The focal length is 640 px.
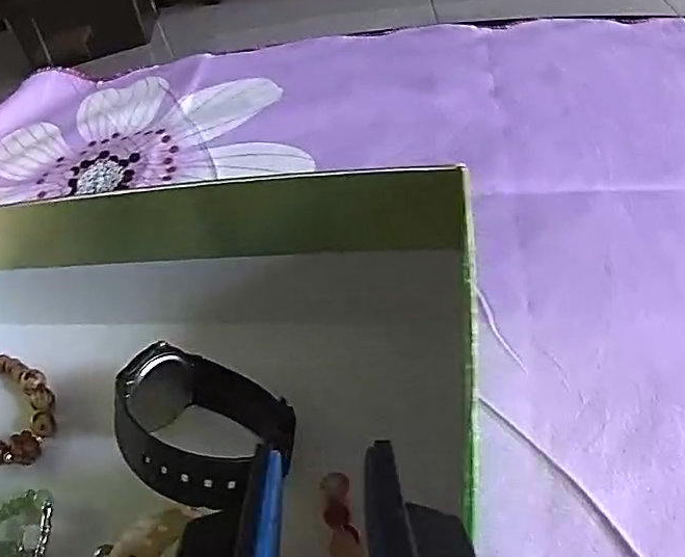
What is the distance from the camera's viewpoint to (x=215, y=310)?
254 mm

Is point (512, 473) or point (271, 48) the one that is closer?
point (512, 473)

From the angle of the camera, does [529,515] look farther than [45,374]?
No

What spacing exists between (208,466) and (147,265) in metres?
0.098

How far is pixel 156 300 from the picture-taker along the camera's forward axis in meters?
0.255

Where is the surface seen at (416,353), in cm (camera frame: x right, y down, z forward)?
(2.7, 2.8, 23.3)

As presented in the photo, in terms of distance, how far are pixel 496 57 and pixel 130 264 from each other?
271 mm

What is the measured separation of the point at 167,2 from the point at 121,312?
1757 mm

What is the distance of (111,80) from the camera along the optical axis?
0.460m

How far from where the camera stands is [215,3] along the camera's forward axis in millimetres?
1719

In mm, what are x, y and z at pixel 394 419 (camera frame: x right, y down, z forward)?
(18, 48, 216)

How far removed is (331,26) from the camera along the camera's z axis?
1483mm

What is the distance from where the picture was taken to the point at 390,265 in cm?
22.5

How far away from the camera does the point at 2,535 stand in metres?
0.203

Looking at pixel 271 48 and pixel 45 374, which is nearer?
pixel 45 374

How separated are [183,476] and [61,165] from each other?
283 mm

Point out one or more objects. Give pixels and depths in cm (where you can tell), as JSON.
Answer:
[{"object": "pale green chain bracelet", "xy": [4, 549]}, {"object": "black watch", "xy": [191, 425], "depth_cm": 22.8}]

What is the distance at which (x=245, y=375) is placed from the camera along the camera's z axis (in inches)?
9.46
